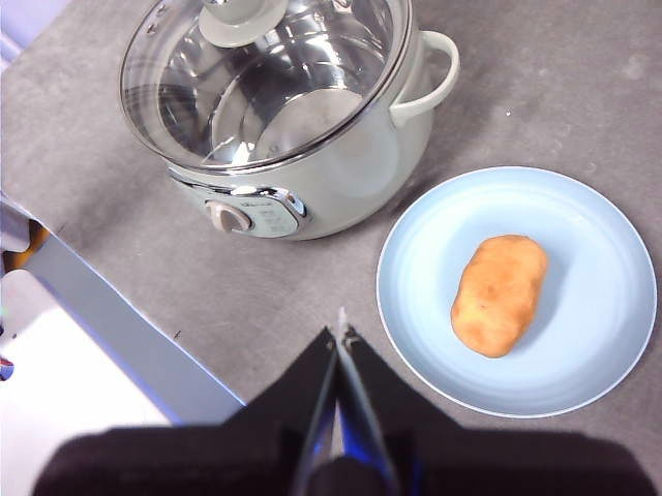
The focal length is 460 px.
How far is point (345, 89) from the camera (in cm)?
46.8
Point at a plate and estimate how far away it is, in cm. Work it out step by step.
Location: (414, 258)
Opposite edges: (516, 166), (516, 417)
Apparent size = 417 - 166 = 251 px
Actual size ~ 19.8 cm
Depth = focal length * actual size / apparent size = 460 * 19.8 / 251 = 36.3 cm
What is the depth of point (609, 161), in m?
0.40
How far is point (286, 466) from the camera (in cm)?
6.1
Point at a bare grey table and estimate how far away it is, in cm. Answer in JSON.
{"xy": [259, 300], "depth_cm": 43.9}
